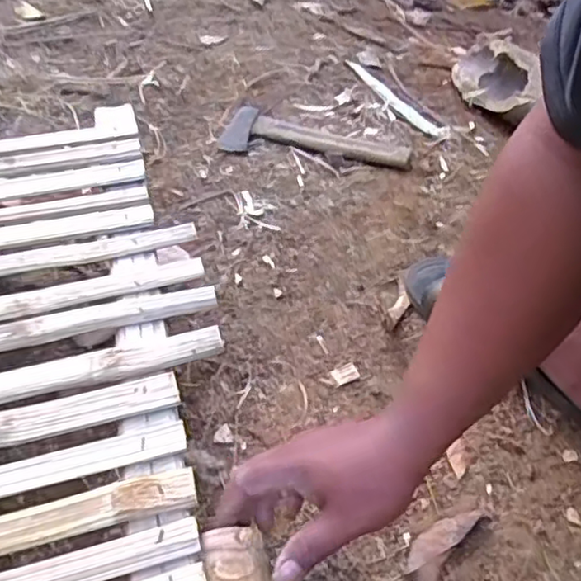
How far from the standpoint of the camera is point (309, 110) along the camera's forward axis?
1048mm

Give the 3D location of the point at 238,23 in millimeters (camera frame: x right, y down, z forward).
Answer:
(-98, -520, 1296)

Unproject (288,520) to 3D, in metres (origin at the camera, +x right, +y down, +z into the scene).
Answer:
(-0.001, 0.188, 0.542)

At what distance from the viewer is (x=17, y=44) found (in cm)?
115.2

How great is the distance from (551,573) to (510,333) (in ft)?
0.824

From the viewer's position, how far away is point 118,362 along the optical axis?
0.533 meters

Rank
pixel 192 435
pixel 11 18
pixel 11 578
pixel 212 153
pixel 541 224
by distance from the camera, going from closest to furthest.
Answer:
pixel 541 224
pixel 11 578
pixel 192 435
pixel 212 153
pixel 11 18

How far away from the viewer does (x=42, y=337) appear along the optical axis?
565 millimetres

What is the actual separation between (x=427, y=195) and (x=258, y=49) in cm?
51.8

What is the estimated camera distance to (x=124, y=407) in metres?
0.510

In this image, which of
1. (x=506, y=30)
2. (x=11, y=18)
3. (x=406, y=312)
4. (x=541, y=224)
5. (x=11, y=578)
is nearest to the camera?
(x=541, y=224)

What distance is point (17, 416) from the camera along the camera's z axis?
0.509 meters

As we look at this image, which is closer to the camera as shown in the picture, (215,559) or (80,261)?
(215,559)

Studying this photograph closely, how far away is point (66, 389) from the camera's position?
52.3 cm

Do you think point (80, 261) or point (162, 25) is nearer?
point (80, 261)

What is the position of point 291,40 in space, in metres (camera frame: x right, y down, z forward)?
(0.004, -0.480, 1.269)

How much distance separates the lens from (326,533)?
1.402 ft

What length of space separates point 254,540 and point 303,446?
0.230ft

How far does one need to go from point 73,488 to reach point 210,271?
34.6 cm

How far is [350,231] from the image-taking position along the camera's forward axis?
2.715ft

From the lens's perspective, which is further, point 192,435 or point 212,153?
point 212,153

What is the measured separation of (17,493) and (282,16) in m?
1.126

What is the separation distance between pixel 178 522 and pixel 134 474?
5.3cm
